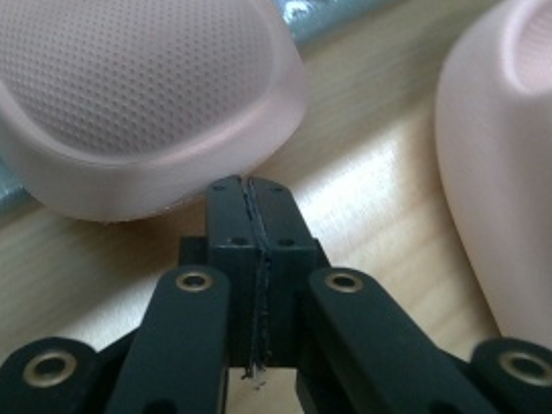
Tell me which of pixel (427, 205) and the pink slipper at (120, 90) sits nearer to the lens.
pink slipper at (120, 90)
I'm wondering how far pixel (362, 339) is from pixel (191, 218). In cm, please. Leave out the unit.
8.1
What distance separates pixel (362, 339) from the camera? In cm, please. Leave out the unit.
6.3
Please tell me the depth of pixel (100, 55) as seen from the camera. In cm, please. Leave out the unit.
10.8
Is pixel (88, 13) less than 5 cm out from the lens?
No.
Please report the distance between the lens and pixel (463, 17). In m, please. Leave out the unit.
0.181
